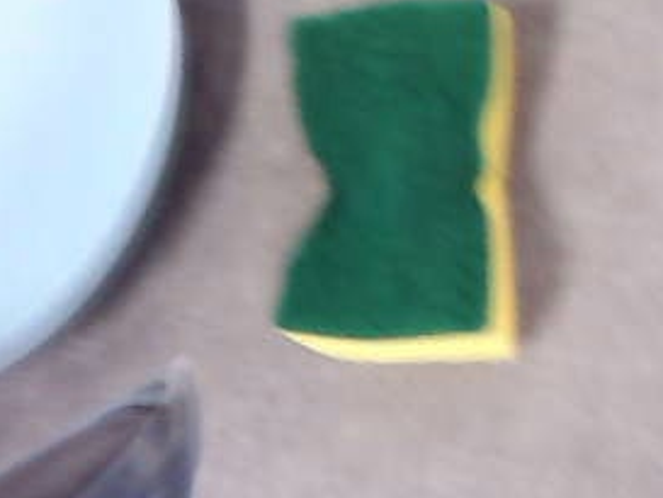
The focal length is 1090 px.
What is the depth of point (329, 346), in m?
0.308
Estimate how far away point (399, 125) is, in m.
0.310
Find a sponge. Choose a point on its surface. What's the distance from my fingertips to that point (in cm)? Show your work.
Where the fingertips would meet: pixel (474, 397), depth ≈ 13.4 cm
Sponge: pixel (404, 86), depth ≈ 31.2 cm
Forward = object depth − fingertip depth = 31.2 − 13.4 = 17.8 cm
Right of the fingertips ≈ -2.0 cm
Down from the fingertips ≈ -5.4 cm
Distance = √(forward² + right² + down²) = √(17.8² + (-2.0)² + (-5.4)²) = 18.7 cm
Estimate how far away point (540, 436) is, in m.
0.311
